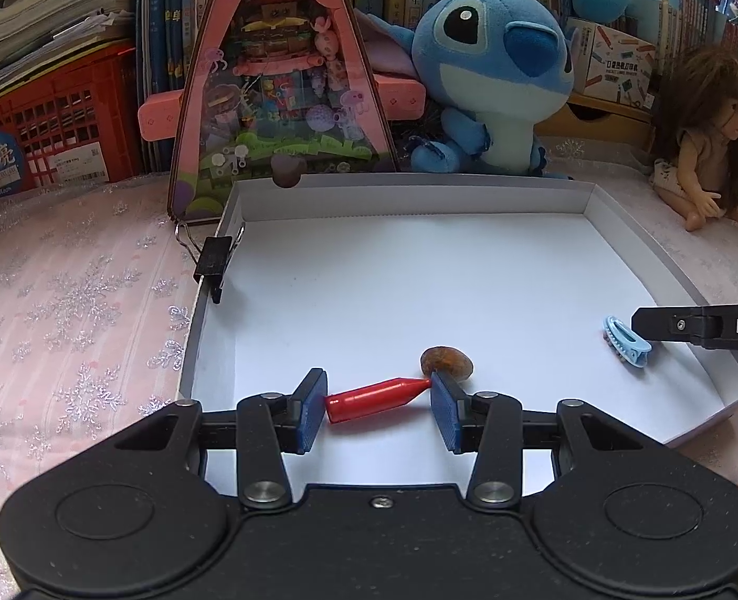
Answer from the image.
<question>how far is it the surface at (431, 359) to the surface at (467, 82)
(1) 207 millimeters
(2) 1933 millimeters
(3) 435 millimeters
(4) 917 millimeters</question>
<answer>(1) 207 millimeters</answer>
<question>depth check: the surface at (431, 359) beyond the surface at (467, 82)?
(1) No
(2) Yes</question>
<answer>(1) No</answer>
<question>Which object has the greater depth, the surface at (621, 335) or the surface at (154, 19)?
(1) the surface at (621, 335)
(2) the surface at (154, 19)</question>
<answer>(2) the surface at (154, 19)</answer>
<question>the depth at the surface at (585, 152)?
(1) 386 millimeters
(2) 195 millimeters
(3) 542 millimeters
(4) 275 millimeters</question>
<answer>(1) 386 millimeters</answer>
<question>How distant is the surface at (154, 19) from the surface at (585, 152)?
(1) 325 millimeters
(2) 474 millimeters
(3) 693 millimeters</question>
<answer>(2) 474 millimeters</answer>
<question>What's the z-distance of the surface at (188, 124) from the camera?
(1) 227 millimeters
(2) 706 millimeters
(3) 401 millimeters</question>
<answer>(1) 227 millimeters</answer>
<question>distance from camera to the surface at (424, 425)?
(1) 164 millimeters
(2) 87 millimeters
(3) 25 millimeters
(4) 46 millimeters</question>
<answer>(1) 164 millimeters</answer>
